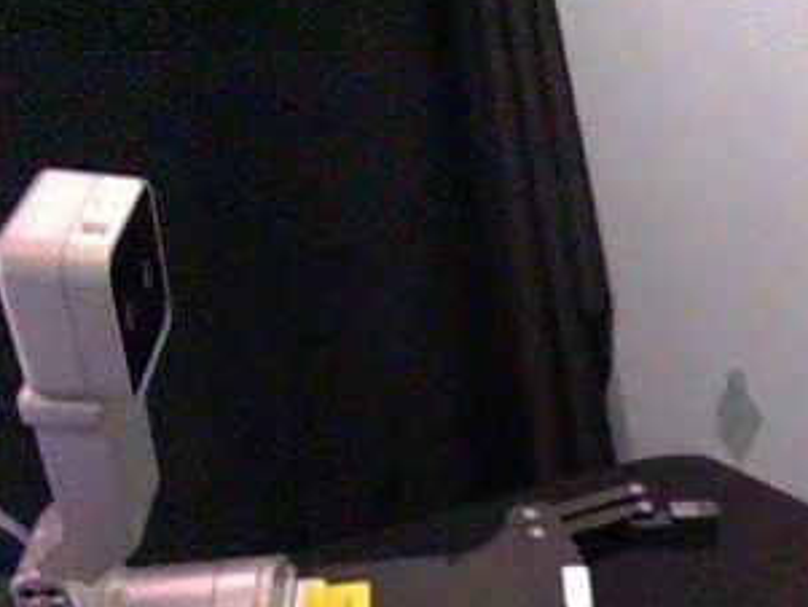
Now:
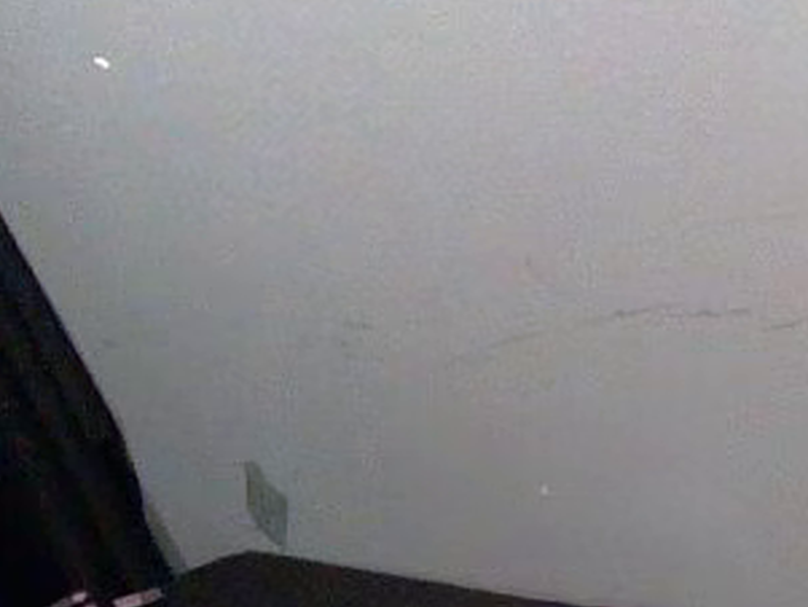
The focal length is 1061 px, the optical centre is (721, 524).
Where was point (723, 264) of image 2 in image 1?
out of view
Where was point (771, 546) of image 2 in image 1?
out of view
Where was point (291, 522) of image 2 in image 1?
[757, 440]
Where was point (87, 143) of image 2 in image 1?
[678, 15]
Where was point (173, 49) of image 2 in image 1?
out of view
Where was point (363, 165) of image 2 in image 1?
out of view
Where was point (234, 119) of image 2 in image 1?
out of view
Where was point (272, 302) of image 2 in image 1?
out of view
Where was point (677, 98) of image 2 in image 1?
out of view
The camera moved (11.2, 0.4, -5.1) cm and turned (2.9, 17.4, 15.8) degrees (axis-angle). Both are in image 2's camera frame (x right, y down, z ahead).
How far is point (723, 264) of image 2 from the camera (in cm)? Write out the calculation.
Same point in image 1: out of view, so can't triangulate
Depth ≈ 46.8 cm
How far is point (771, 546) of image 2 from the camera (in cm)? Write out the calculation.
Same point in image 1: out of view, so can't triangulate
Depth ≈ 53.2 cm
